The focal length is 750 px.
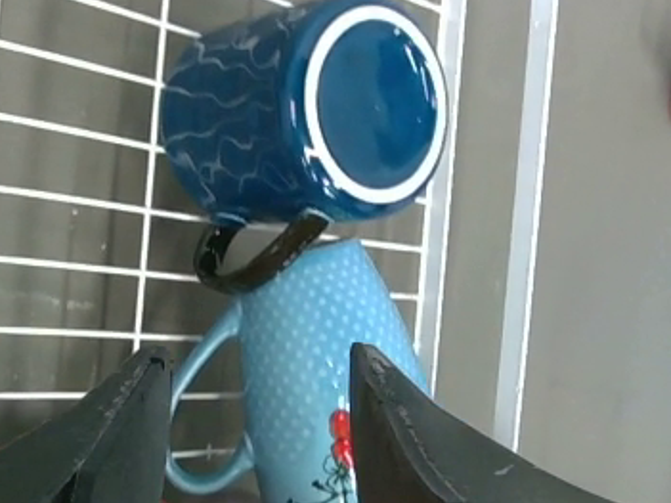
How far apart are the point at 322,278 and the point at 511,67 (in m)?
0.30

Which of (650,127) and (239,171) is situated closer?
(239,171)

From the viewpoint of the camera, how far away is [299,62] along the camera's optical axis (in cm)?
25.0

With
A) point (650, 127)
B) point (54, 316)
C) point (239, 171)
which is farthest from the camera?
point (650, 127)

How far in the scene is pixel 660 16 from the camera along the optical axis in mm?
663

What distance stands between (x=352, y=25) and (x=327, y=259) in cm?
8.9

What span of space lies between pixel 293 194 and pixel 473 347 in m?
0.28

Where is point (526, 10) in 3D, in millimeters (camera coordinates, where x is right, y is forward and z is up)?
(132, 541, 168)

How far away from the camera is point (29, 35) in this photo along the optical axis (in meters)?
0.32

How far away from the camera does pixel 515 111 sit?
0.54 meters

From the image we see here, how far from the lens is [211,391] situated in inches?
15.06

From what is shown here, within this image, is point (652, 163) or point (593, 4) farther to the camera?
point (652, 163)

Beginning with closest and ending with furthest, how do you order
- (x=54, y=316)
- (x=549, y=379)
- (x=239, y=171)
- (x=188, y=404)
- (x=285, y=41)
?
(x=285, y=41), (x=239, y=171), (x=54, y=316), (x=188, y=404), (x=549, y=379)

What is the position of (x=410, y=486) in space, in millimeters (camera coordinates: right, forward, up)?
(8, 86, -27)

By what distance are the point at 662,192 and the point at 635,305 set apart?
0.10 m

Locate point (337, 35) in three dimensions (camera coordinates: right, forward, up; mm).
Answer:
(0, 260, 74)

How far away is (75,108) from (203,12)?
86 mm

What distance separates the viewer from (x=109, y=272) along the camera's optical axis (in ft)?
1.13

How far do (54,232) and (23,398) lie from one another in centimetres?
7.5

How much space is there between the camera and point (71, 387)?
0.33m

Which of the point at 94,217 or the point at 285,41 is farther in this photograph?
the point at 94,217

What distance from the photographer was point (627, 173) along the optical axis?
63.8cm

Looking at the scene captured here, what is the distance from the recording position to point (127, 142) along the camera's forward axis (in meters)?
0.34
